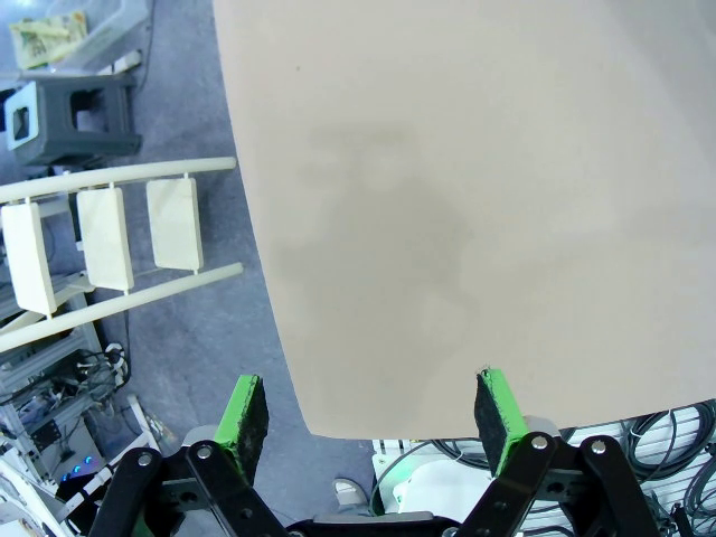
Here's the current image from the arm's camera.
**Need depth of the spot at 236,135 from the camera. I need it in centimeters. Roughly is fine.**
It's 35 cm away.

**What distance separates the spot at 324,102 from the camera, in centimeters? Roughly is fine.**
Looks like 32 cm.

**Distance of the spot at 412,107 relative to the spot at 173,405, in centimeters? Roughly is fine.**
Looks like 184 cm.

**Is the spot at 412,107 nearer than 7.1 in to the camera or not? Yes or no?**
no

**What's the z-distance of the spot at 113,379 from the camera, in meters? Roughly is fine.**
It's roughly 1.65 m from the lens.

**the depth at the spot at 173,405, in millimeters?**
Depth: 1713 mm.

